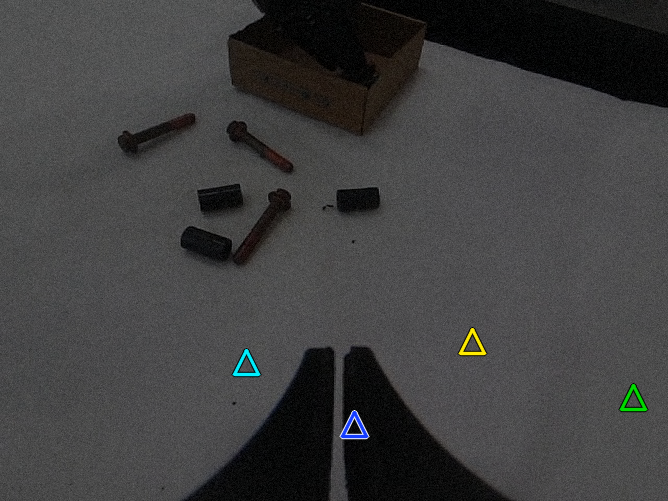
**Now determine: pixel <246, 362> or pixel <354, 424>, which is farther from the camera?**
pixel <246, 362>

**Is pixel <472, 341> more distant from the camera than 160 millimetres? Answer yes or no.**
Yes

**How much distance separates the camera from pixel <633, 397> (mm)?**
339

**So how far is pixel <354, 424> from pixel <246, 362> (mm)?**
270

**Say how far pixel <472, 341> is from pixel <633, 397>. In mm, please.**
108

